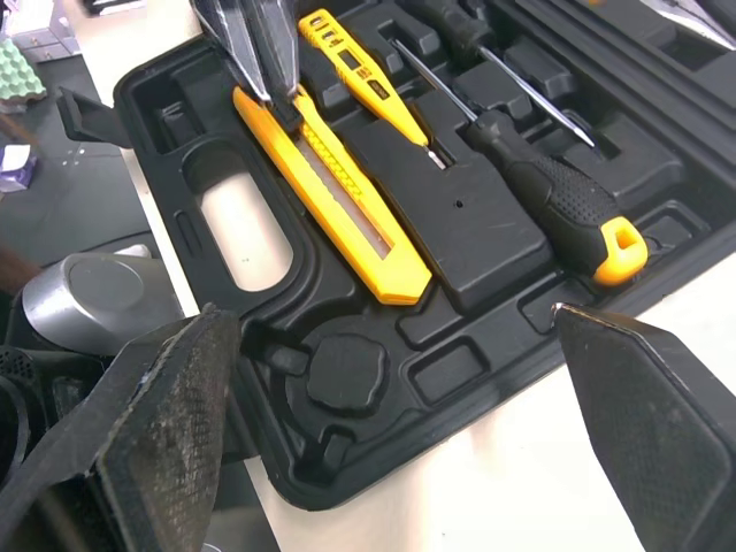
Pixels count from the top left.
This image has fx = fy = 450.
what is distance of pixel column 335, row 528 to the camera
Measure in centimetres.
Approx. 13.7 centimetres
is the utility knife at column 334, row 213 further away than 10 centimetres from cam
Yes
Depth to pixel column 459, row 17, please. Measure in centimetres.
Approx. 20.8 centimetres
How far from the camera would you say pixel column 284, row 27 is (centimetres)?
Approx. 15.1 centimetres
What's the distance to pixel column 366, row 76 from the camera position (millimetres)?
Approx. 208 millimetres
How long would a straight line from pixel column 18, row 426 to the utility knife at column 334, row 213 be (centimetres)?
Approx. 20.5 centimetres
